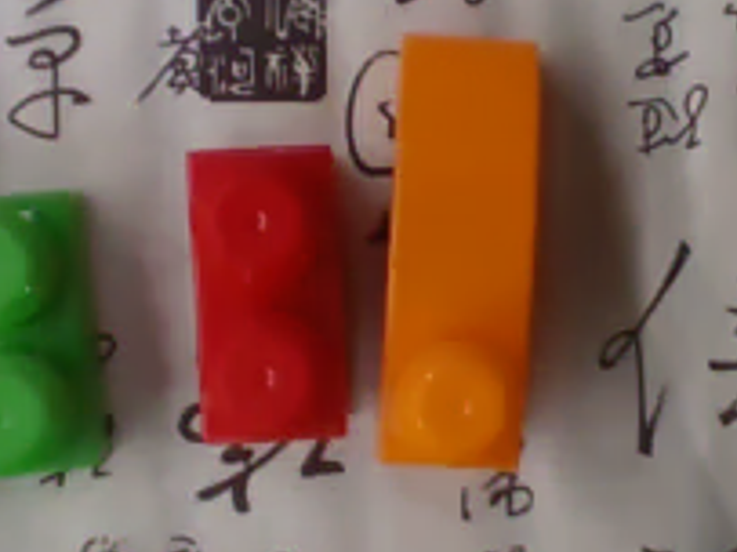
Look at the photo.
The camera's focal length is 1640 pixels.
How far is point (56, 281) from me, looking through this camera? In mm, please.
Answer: It's about 353mm away.
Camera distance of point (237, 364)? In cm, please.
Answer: Looks like 32.6cm.
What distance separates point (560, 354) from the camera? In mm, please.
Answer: 382mm.
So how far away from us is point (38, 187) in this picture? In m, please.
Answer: Estimated at 0.380m.
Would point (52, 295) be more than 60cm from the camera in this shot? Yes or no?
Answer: no
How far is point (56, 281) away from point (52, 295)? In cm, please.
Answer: Close to 0.4cm.
